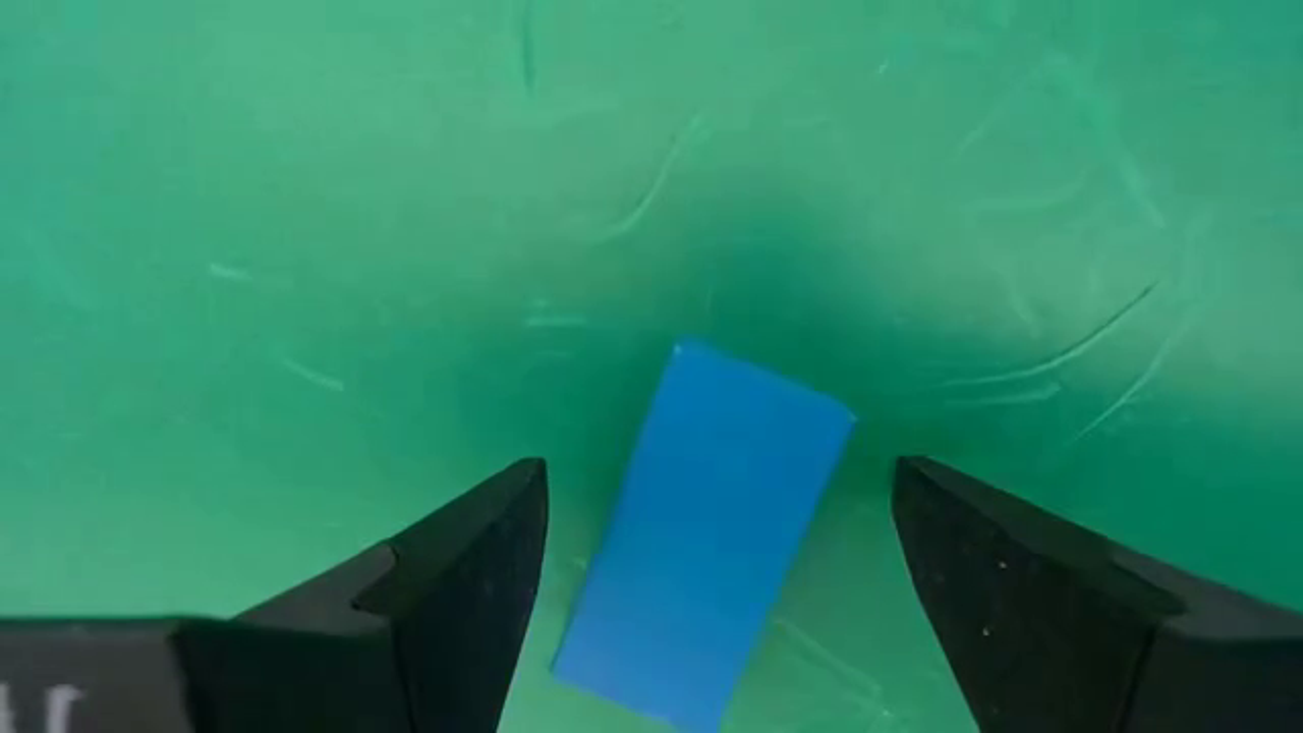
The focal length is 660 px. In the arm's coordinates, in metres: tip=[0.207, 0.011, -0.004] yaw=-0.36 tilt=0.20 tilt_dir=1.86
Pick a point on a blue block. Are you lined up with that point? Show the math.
Blue block: pixel (703, 534)
Where the gripper would land: (716, 481)
Offset right in the image ≈ -0.002 m
Offset up in the image ≈ -0.008 m
Image right, in the arm's axes = (cos(yaw), sin(yaw)) = (cos(-0.36), sin(-0.36)) = (0.936, -0.352)
Image up, in the arm's axes = (-sin(yaw), cos(yaw)) = (0.352, 0.936)
Move = offset right * image right + offset up * image up = -0.002 * (0.936, -0.352) + (-0.008) * (0.352, 0.936) = (-0.005, -0.007) m
Target = tip + move = (0.207, 0.011) + (-0.005, -0.007) = (0.202, 0.004) m
Distance to move = sqrt((-0.005)^2 + (-0.007)^2) = 0.009 m
Lined up (within 0.02 m)? 0.009 < 0.02, so yes
